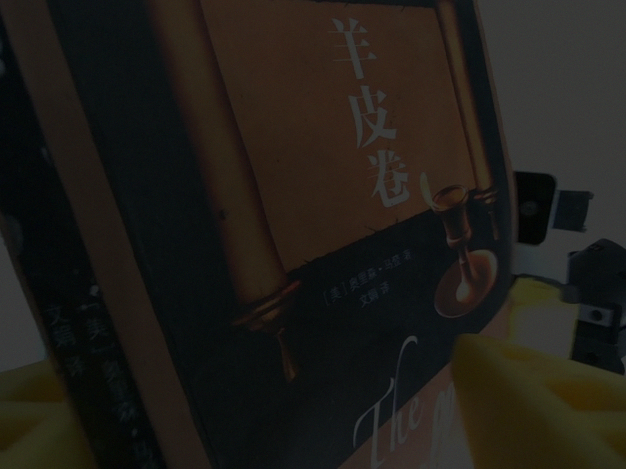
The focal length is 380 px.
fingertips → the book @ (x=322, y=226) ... 3.4 cm.
